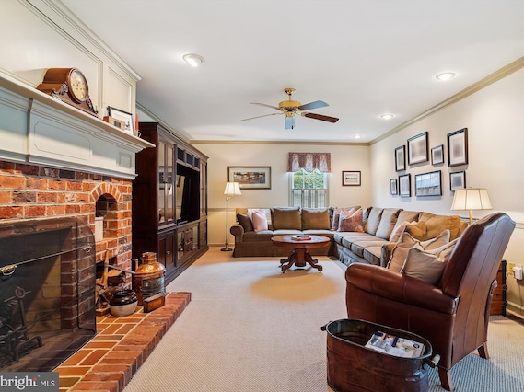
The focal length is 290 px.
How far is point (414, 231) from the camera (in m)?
3.492
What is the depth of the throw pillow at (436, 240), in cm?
208.4
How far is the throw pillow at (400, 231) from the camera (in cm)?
387.9
